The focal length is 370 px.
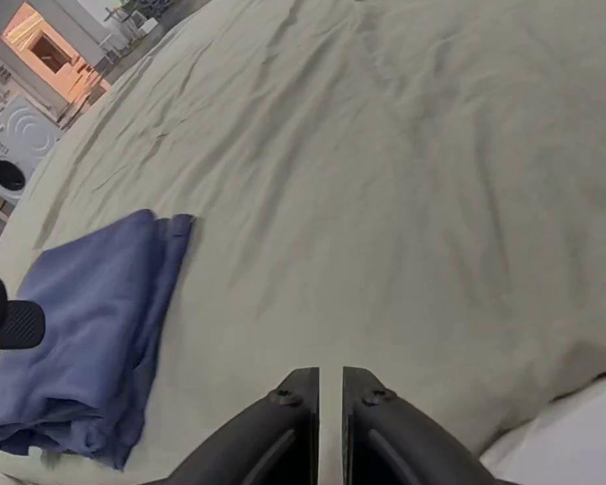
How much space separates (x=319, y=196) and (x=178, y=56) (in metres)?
0.630

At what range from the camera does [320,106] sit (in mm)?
271

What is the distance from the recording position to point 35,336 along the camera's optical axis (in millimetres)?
221

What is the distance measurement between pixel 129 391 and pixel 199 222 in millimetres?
132

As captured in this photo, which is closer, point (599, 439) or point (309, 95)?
point (599, 439)

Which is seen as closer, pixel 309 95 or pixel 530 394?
pixel 530 394

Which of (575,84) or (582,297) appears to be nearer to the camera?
(582,297)

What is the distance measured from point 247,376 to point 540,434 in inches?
5.40

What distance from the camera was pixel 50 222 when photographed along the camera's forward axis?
565 mm

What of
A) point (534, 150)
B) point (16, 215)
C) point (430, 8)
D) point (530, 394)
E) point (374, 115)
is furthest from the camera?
point (16, 215)

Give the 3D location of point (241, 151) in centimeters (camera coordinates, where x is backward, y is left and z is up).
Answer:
(-29.8, 5.1, 7.4)

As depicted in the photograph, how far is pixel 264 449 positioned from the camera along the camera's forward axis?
0.070 metres

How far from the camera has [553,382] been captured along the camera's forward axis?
107 mm

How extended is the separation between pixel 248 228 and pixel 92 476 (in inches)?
8.53

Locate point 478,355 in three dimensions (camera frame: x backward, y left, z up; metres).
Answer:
(-0.128, -0.066, -0.044)

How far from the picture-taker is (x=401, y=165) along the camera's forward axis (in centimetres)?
19.7

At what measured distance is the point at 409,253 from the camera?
0.167m

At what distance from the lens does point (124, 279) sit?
24.4cm

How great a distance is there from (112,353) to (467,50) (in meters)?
0.308

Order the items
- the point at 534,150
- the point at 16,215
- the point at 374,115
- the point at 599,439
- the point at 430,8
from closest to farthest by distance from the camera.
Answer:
the point at 599,439
the point at 534,150
the point at 374,115
the point at 430,8
the point at 16,215

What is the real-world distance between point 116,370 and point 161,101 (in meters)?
0.457

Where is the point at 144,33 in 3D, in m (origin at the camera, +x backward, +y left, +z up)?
(-5.344, 2.761, 3.507)

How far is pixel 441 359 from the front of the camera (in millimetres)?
136
